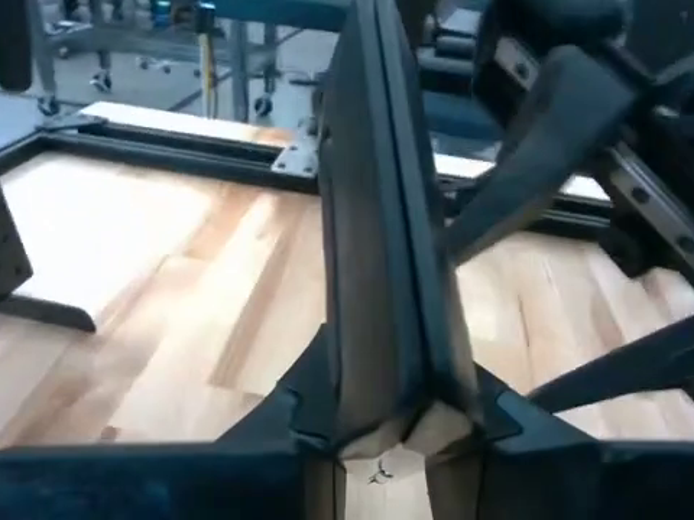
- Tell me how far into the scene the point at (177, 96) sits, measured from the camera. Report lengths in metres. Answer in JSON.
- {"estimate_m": 3.353}
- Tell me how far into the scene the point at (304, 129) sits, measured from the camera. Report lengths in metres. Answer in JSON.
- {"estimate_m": 0.634}
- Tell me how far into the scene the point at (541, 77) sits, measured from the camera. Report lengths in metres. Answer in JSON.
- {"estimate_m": 0.145}
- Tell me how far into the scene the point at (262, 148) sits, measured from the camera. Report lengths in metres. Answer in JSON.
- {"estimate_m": 0.583}
